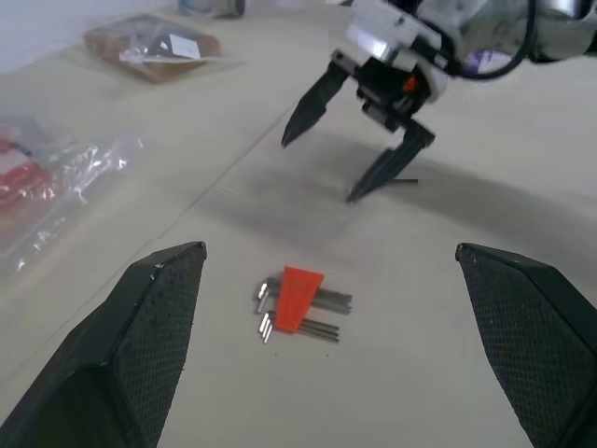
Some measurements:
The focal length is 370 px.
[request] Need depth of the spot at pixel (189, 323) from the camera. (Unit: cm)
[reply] About 9.1 centimeters.
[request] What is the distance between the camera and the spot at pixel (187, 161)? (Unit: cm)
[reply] About 36.7 centimeters.
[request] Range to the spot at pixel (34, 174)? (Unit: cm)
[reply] About 31.0 centimeters.
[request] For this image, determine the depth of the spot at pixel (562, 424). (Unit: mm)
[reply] About 63 millimeters.
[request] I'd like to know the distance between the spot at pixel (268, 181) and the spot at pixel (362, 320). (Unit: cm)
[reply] About 16.0 centimeters.
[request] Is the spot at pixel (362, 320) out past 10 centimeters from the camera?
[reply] Yes.
